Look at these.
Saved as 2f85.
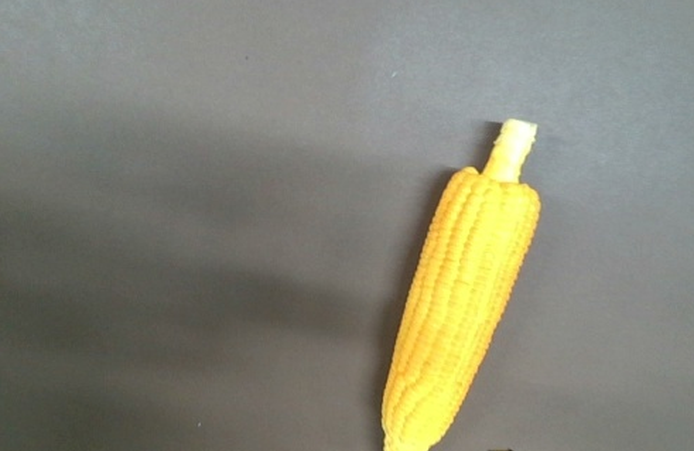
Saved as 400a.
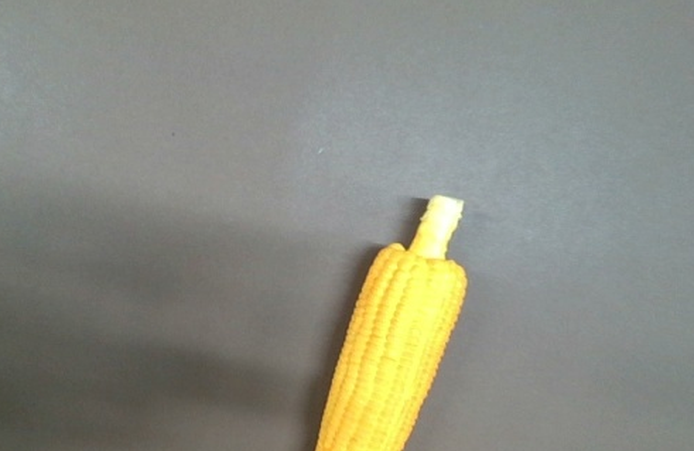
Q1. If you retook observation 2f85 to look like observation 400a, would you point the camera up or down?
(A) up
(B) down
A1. A

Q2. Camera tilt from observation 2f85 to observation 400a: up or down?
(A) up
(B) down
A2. A

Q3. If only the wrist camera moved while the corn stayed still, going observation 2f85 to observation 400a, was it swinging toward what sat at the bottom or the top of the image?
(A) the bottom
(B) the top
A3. B

